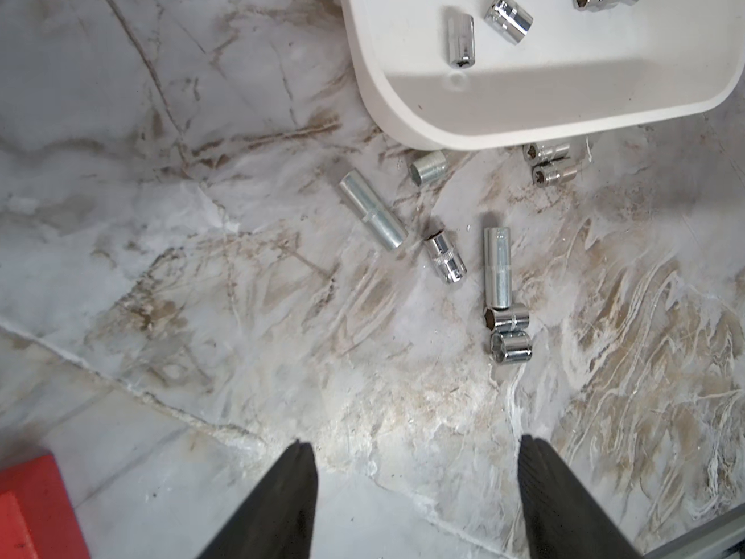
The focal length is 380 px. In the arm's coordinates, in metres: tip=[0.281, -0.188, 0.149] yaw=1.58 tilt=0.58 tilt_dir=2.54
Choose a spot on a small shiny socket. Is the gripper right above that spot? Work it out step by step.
Small shiny socket: pixel (386, 225)
Going straight down, the gripper lands at: (338, 336)
Offset right in the image ≈ 0.025 m
Offset up in the image ≈ 0.060 m
Image right, in the arm's axes = (cos(yaw), sin(yaw)) = (cos(1.58), sin(1.58)) = (-0.009, 1.000)
Image up, in the arm's axes = (-sin(yaw), cos(yaw)) = (-1.000, -0.009)
Move = offset right × image right + offset up × image up = 0.025 × (-0.009, 1.000) + 0.060 × (-1.000, -0.009) = (-0.060, 0.024) m
Goal = tip + move = (0.281, -0.188) + (-0.060, 0.024) = (0.221, -0.164) m
Distance to move = √((-0.060)² + 0.024²) = 0.065 m
Lined up (within 0.02 m)? 0.065 ≥ 0.02, so no
